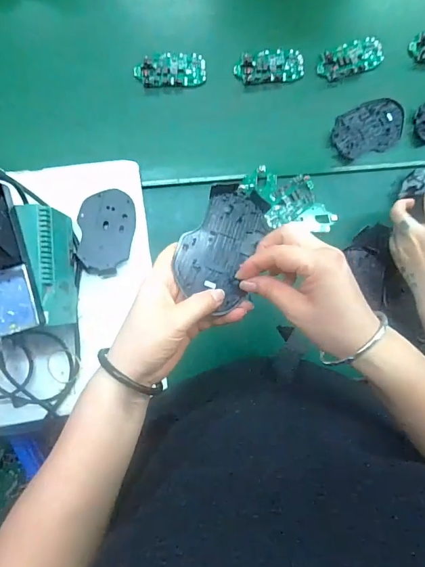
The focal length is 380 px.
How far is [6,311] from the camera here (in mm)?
415

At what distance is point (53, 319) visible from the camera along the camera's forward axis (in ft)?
1.435

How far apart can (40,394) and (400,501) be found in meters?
0.443

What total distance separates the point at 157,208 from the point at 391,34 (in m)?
0.429

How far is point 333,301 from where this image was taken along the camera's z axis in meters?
0.276

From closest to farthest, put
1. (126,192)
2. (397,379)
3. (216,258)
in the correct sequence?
1. (397,379)
2. (216,258)
3. (126,192)

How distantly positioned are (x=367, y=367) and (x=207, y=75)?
46.6cm

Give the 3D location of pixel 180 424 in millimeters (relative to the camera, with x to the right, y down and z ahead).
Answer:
(-28, 121, 324)

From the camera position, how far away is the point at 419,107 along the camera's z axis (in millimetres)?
559

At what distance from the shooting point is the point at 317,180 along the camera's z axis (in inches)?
22.08

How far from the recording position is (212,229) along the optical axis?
0.344m

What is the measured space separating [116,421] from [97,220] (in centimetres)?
29.4

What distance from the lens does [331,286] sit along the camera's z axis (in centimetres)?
27.5

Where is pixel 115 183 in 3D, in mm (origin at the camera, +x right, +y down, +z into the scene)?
(-133, -138, 520)

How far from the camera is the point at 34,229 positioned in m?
0.427

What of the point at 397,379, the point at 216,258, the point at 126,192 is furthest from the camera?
the point at 126,192

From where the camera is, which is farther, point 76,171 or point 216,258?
point 76,171

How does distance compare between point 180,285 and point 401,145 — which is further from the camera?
point 401,145

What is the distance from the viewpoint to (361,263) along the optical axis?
53.6 centimetres

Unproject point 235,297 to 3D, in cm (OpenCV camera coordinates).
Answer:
(2.0, 1.2, 33.9)

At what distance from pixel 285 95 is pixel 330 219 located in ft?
0.636

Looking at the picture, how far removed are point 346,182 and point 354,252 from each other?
108 millimetres

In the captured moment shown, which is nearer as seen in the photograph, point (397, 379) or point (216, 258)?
point (397, 379)
